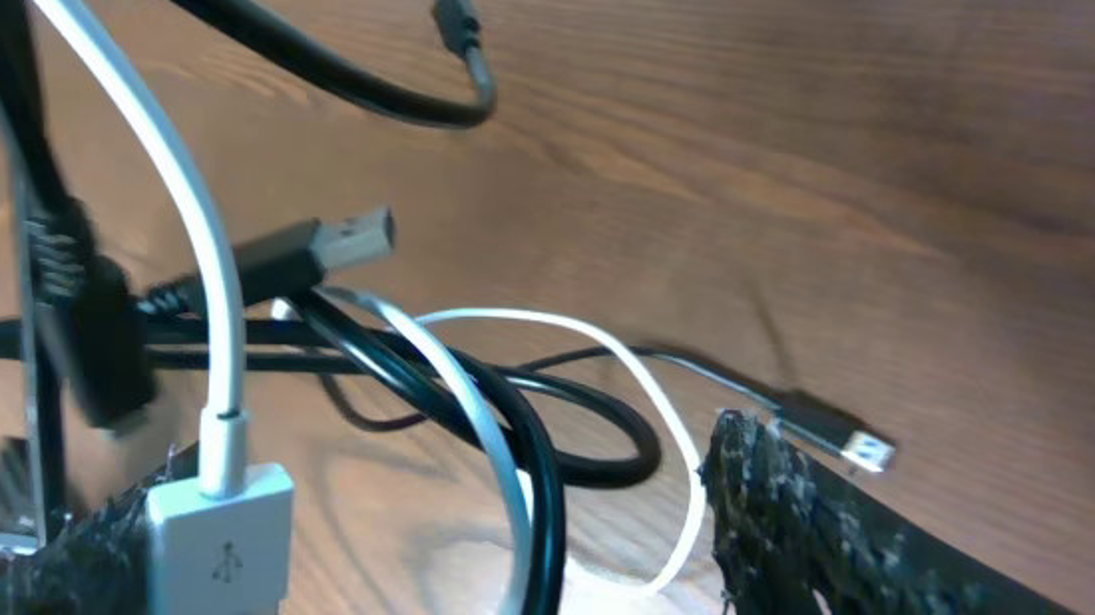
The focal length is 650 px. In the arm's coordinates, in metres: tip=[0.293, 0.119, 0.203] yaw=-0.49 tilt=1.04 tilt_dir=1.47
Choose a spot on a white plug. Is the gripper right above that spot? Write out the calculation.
White plug: pixel (219, 538)
Spot straight below the gripper: (752, 560)
Offset right in the image ≈ -0.021 m
Offset up in the image ≈ -0.007 m, ignoring height (the point only appears above the landing spot because of the viewpoint)
Image right, in the arm's axes = (cos(yaw), sin(yaw)) = (cos(-0.49), sin(-0.49)) = (0.882, -0.471)
Image up, in the arm's axes = (-sin(yaw), cos(yaw)) = (0.471, 0.882)
Move = offset right × image right + offset up × image up = -0.021 × (0.882, -0.471) + (-0.007) × (0.471, 0.882) = (-0.022, 0.004) m
New position = tip + move = (0.293, 0.119) + (-0.022, 0.004) = (0.271, 0.123) m
Distance to move = √((-0.022)² + 0.004²) = 0.022 m
Lined up (within 0.02 m)? 0.022 ≥ 0.02, so no
